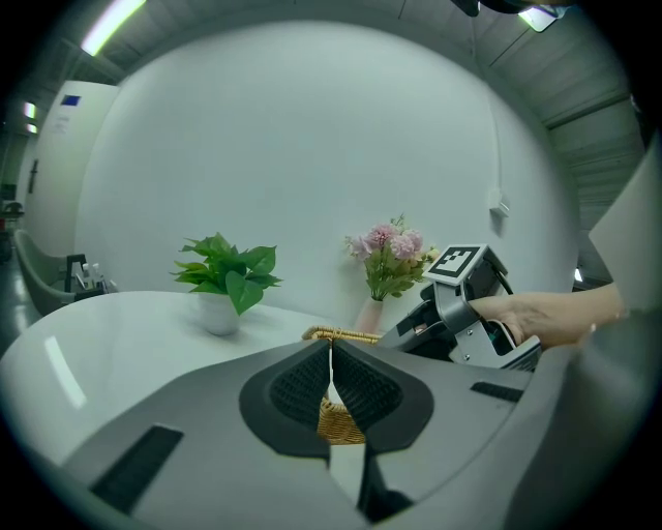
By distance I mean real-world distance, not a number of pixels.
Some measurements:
Going straight from point x=238, y=152 to point x=297, y=327 covers 22.6 inches.
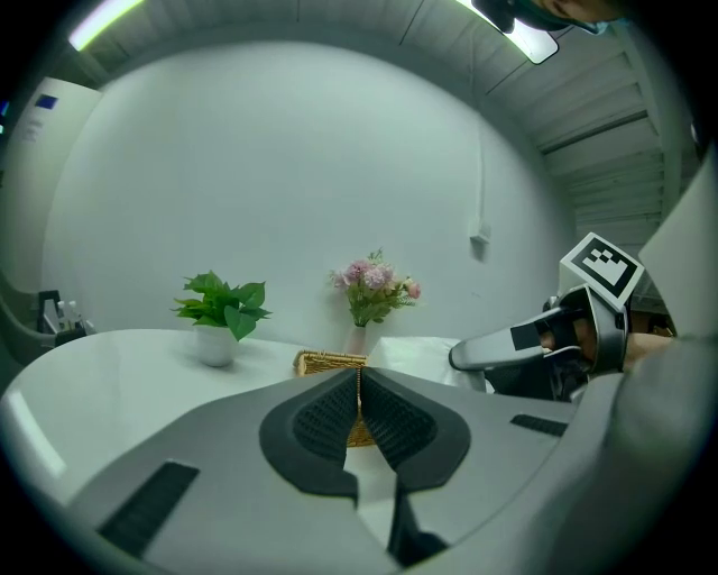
Going straight from point x=214, y=317 to point x=260, y=395 covers 11.9 inches.
